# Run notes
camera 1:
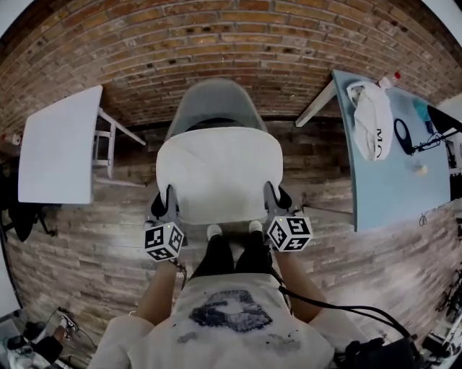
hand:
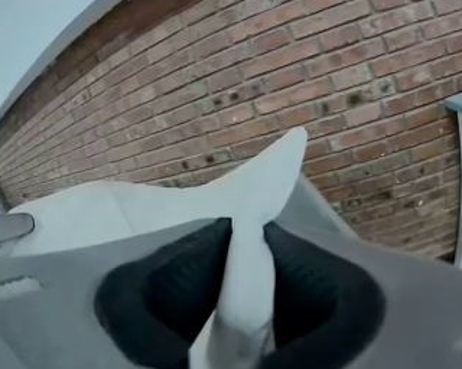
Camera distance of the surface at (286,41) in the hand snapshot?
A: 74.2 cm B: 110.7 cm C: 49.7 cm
C

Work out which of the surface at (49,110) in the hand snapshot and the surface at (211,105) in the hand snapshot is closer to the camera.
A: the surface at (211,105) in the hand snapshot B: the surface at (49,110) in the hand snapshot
A

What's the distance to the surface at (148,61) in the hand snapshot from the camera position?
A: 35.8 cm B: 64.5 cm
B

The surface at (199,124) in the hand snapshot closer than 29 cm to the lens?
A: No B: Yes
A

